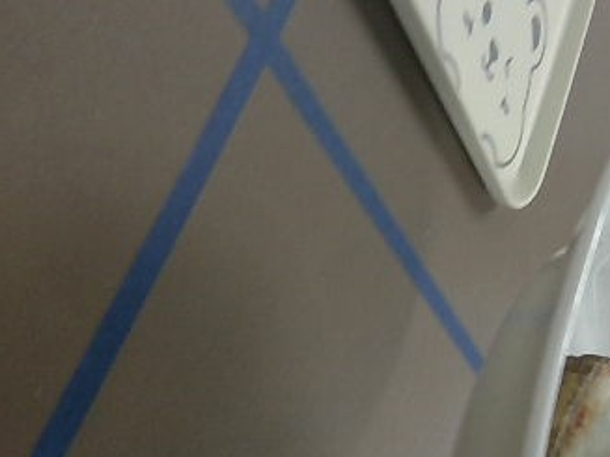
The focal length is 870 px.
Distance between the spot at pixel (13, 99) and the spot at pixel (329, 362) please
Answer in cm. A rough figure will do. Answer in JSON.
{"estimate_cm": 15}
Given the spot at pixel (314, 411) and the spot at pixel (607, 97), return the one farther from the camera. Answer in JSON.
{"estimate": "spot at pixel (607, 97)"}
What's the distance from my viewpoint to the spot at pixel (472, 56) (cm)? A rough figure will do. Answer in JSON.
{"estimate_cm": 38}
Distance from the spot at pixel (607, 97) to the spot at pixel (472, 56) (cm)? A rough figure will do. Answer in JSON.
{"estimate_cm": 21}
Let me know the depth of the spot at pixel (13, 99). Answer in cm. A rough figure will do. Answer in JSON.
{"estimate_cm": 20}
